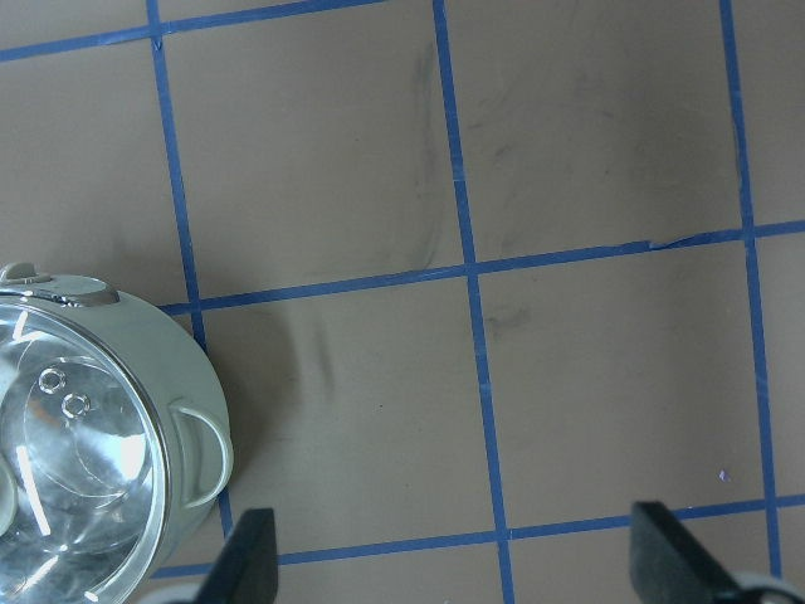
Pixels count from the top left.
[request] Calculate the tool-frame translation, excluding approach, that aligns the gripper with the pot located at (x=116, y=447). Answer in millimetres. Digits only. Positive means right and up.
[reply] -226, -73
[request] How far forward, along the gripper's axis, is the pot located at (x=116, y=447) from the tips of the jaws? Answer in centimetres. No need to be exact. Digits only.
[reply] 26
